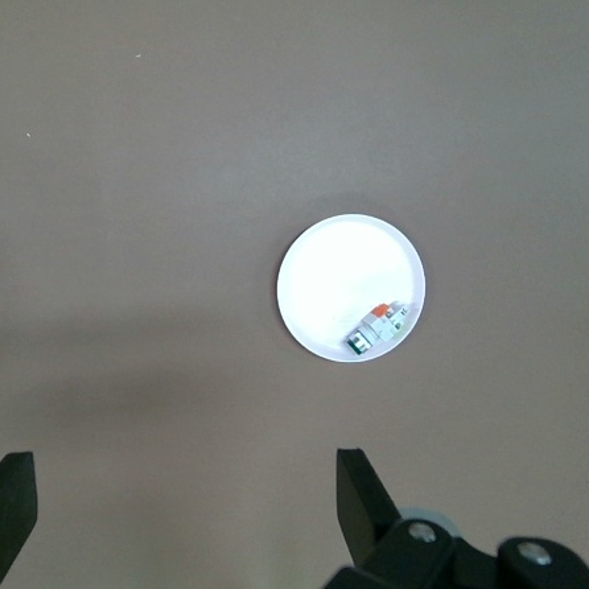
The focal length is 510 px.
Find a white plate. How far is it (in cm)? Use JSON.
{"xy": [350, 264], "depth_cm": 64.2}
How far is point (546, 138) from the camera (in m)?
0.637
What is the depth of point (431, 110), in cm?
63.4
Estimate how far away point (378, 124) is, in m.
0.636
